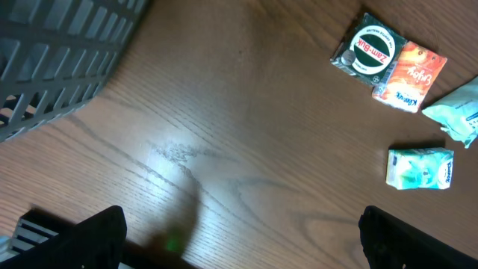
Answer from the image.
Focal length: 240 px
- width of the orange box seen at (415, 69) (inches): 2.1
